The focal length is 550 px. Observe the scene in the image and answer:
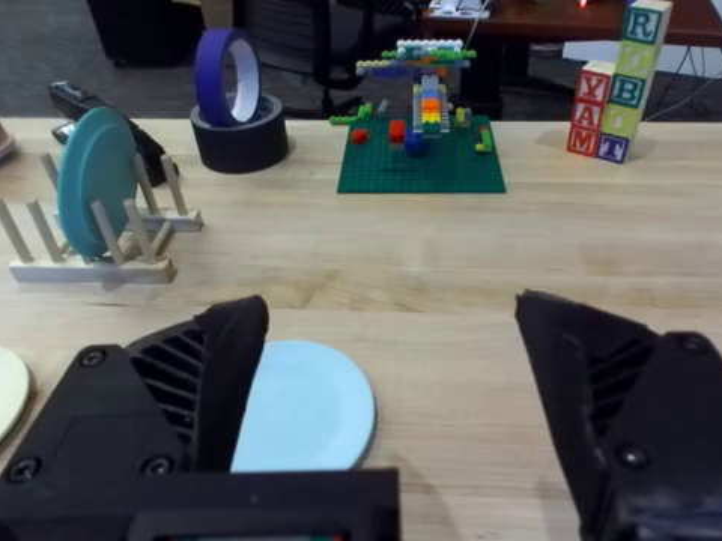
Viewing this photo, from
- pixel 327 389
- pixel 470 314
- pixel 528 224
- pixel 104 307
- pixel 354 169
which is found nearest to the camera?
pixel 327 389

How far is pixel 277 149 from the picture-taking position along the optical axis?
22.34 inches

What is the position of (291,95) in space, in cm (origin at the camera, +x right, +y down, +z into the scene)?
(-31.7, -80.0, 251.5)

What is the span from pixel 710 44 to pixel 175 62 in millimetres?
2602

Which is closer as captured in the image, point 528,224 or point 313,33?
point 528,224

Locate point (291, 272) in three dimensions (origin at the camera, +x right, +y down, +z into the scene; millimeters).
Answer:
(-55, 2, 441)

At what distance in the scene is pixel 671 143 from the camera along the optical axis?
0.568 meters

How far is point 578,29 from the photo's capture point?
118.7cm

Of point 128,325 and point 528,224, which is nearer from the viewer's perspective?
point 128,325

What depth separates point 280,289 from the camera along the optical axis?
0.426 meters

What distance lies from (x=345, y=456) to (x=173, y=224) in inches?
10.91

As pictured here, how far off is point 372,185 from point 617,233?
0.738ft

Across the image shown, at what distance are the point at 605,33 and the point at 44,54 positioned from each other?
11.097 feet

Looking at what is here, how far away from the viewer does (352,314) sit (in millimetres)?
401

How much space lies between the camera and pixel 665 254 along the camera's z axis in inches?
16.99

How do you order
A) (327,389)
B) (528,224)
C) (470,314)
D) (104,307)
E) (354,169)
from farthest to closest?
(354,169) → (528,224) → (104,307) → (470,314) → (327,389)

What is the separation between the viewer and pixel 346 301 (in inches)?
16.20

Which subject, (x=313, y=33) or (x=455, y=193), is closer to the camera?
(x=455, y=193)

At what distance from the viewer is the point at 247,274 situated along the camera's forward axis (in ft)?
1.451

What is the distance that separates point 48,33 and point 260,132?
13.145ft

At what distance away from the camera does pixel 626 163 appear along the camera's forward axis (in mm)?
542

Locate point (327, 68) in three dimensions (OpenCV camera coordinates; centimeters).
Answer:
(-11.3, -68.5, 185.7)

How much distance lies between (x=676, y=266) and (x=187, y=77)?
9.977 feet
